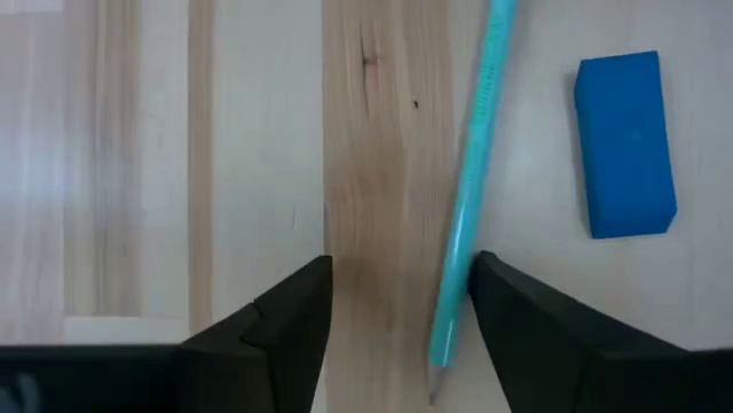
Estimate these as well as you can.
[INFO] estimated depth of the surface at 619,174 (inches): 3.6
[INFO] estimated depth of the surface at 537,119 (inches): 3.8
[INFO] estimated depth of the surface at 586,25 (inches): 3.8
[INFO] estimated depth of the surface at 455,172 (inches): 3.9
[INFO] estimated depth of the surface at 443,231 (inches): 4.0
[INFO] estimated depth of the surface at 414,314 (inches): 4.0
